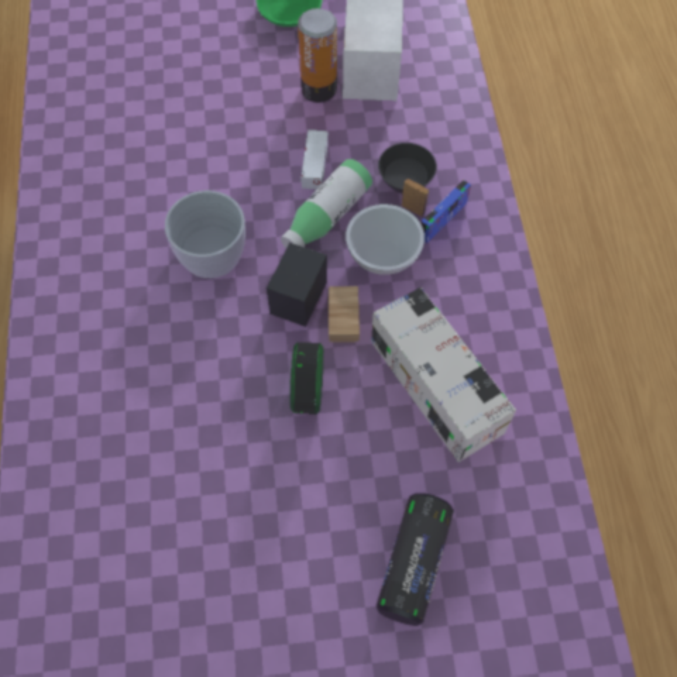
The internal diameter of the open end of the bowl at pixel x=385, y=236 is 9.1cm.
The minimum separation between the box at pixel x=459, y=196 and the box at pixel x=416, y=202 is 1.8cm.
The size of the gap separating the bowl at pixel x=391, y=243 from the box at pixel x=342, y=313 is 2.4cm.
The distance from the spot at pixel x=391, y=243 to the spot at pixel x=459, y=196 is 10.8cm.
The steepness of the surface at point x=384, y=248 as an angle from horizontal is 1°.
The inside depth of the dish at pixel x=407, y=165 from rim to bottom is 2.1cm.
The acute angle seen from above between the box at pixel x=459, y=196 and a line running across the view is 49°.
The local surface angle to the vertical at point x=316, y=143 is 90°.
